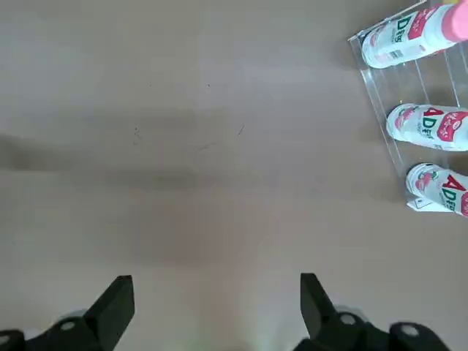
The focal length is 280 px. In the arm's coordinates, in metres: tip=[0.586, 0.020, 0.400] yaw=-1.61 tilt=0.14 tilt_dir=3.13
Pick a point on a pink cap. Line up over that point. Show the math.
Pink cap: at (455, 18)
Going straight down, the gripper lands at: (230, 152)
Gap right in the image ≈ 0.244 m
Gap up in the image ≈ 0.176 m
Image right, in the arm's axes = (cos(yaw), sin(yaw)) = (cos(-1.61), sin(-1.61)) = (-0.039, -0.999)
Image up, in the arm's axes = (-sin(yaw), cos(yaw)) = (0.999, -0.039)
Move = gap right × image right + gap up × image up = 0.244 × (-0.039, -0.999) + 0.176 × (0.999, -0.039) = (0.166, -0.251) m
New position = tip + move = (0.586, 0.020) + (0.166, -0.251) = (0.752, -0.231) m
Distance to move = √(0.166² + (-0.251)²) = 0.301 m
Lined up already (within 0.02 m)? 0.301 ≥ 0.02, so no
